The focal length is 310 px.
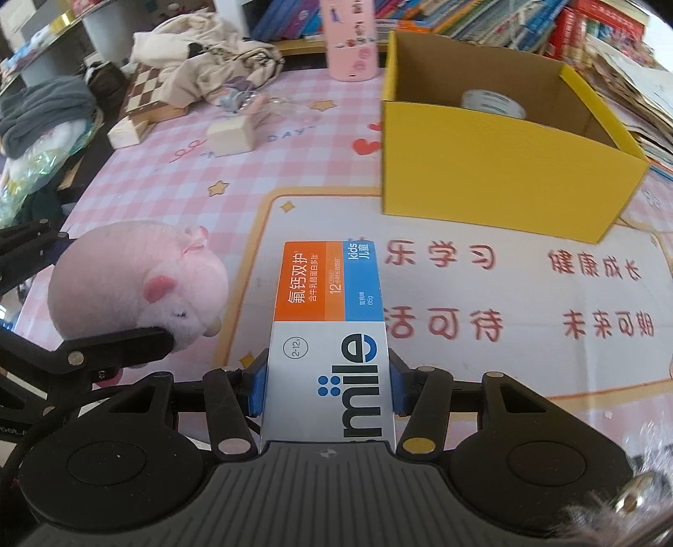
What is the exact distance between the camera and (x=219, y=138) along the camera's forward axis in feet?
1.133

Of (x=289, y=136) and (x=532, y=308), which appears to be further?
(x=289, y=136)

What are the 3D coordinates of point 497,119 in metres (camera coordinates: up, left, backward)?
(0.108, -0.116, -0.168)

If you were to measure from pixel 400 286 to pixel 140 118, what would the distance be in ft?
1.762

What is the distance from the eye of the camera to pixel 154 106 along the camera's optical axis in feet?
1.398

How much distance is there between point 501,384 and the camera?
3.07 inches

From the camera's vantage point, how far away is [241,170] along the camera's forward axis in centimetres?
34.8

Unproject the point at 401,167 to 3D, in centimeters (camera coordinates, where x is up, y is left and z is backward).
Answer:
(8.8, -5.9, -23.0)

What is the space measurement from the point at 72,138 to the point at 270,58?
405mm

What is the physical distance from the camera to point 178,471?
44 mm

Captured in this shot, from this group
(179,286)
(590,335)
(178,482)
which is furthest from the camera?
(590,335)

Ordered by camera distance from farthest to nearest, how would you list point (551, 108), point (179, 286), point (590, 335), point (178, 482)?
1. point (551, 108)
2. point (590, 335)
3. point (179, 286)
4. point (178, 482)

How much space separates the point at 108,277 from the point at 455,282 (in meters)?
0.237

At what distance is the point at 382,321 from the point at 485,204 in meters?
0.177

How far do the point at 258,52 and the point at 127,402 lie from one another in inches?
22.46

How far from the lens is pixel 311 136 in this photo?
365 mm

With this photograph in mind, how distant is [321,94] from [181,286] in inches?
16.65

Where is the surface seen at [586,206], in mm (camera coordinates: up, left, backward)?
(66, -232, -202)

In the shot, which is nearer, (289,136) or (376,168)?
(376,168)

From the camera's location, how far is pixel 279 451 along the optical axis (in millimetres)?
52

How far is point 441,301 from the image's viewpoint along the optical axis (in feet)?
0.771

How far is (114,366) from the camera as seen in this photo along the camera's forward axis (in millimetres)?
102

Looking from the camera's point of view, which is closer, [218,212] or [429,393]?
[429,393]
